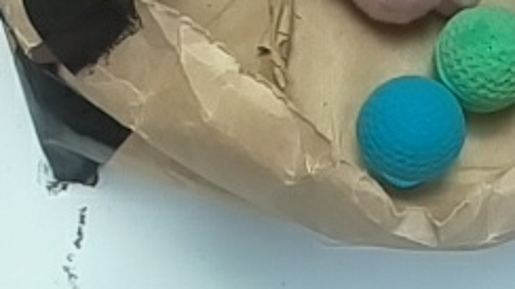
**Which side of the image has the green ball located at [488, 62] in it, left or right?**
right

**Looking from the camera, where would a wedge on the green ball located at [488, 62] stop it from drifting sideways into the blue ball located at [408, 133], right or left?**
left

